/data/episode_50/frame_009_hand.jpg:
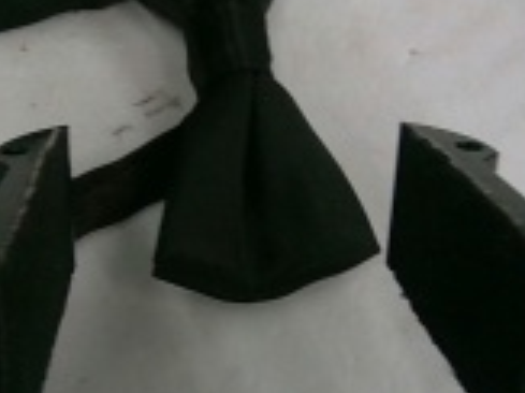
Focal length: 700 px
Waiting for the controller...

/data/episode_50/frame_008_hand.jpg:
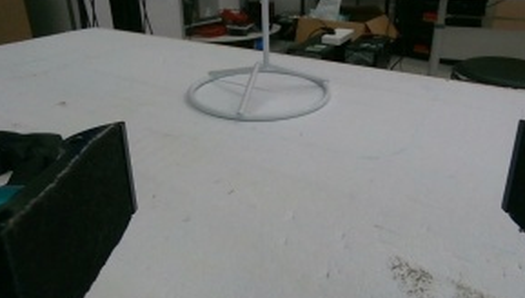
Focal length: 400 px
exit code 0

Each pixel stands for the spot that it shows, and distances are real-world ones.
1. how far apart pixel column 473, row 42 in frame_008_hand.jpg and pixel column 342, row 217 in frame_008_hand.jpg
73.8 inches
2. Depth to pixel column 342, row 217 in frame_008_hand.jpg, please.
8.2 inches
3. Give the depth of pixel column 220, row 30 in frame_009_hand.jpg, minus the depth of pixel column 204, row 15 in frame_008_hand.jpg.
-123.6 inches
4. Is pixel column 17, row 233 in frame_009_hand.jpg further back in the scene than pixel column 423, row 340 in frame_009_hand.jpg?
no
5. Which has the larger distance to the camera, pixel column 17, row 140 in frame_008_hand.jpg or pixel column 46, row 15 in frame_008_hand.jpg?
pixel column 46, row 15 in frame_008_hand.jpg
